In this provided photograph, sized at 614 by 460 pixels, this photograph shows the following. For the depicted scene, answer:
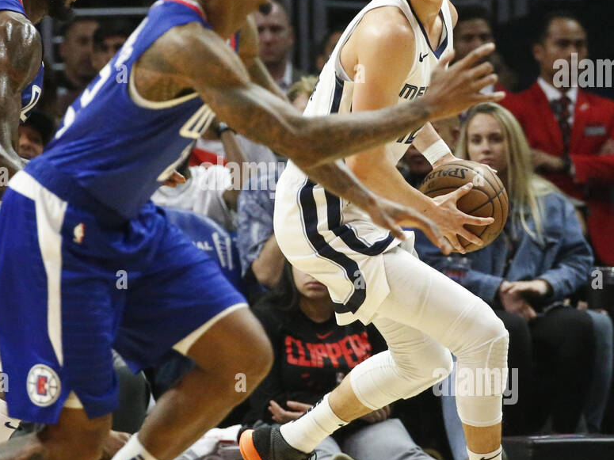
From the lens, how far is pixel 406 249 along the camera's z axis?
187 inches

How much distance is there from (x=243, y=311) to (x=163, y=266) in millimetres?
270

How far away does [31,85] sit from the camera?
14.2 feet

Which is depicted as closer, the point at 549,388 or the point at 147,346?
the point at 147,346

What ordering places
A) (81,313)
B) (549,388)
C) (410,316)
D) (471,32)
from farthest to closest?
(471,32), (549,388), (410,316), (81,313)

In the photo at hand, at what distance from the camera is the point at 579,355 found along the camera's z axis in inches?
245

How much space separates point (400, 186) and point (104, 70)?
122 centimetres

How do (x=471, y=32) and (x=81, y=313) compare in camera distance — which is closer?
(x=81, y=313)

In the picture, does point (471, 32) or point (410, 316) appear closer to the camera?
point (410, 316)

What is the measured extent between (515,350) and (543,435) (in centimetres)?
51

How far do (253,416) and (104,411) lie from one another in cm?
234

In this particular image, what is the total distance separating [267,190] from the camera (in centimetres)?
639

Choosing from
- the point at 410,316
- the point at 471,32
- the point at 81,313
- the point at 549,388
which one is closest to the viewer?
the point at 81,313

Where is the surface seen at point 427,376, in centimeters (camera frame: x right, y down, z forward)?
(44, 54, 468)

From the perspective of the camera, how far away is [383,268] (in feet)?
14.8

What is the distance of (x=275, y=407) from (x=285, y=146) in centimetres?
250

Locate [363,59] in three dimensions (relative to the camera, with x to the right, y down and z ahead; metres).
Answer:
(0.20, -0.59, 4.43)

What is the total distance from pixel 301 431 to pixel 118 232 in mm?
1493

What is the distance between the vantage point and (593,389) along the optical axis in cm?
632

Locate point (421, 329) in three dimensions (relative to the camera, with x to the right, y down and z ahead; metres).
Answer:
(0.40, 0.35, 4.54)

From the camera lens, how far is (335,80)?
4.60m

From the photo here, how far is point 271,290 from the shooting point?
5956mm

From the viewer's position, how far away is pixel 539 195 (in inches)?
260
